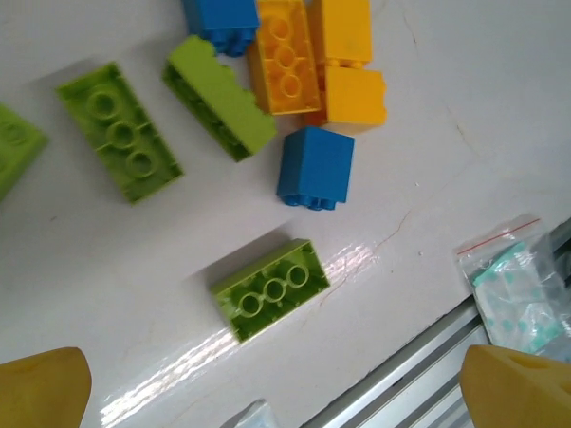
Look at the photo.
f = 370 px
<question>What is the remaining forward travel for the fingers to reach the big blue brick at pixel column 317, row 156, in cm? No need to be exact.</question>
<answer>13 centimetres</answer>
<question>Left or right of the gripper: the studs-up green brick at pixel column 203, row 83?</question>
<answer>left</answer>
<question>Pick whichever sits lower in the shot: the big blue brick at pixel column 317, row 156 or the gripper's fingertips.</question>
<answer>the gripper's fingertips</answer>
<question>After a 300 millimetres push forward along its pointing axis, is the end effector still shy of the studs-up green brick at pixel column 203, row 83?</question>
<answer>no</answer>
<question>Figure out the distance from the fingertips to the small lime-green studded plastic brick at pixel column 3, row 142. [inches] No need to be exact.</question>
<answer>6 inches</answer>
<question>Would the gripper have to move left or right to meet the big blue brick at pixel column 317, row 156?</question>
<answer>right</answer>
